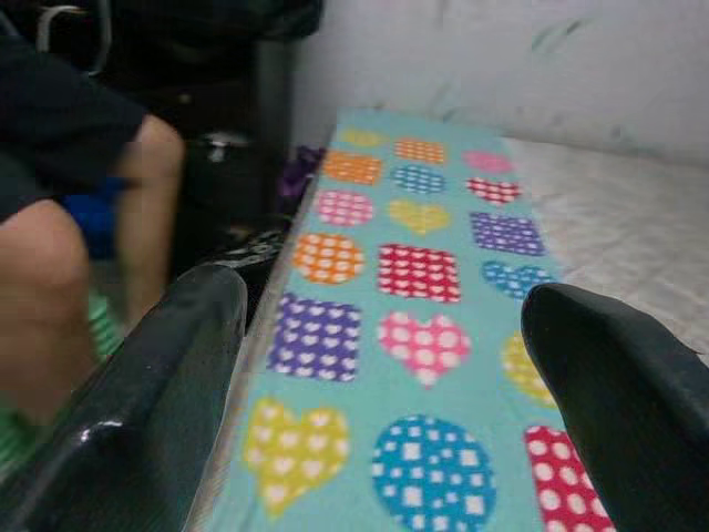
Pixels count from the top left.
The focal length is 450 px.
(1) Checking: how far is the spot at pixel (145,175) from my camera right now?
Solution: 86.1 centimetres.
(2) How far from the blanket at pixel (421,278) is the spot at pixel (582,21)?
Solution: 93.7 centimetres.
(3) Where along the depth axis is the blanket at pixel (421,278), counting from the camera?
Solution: 73.0 centimetres.
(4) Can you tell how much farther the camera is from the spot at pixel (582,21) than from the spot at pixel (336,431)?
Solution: 68.8 centimetres.
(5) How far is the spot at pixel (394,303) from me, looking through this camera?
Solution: 67.5 centimetres.
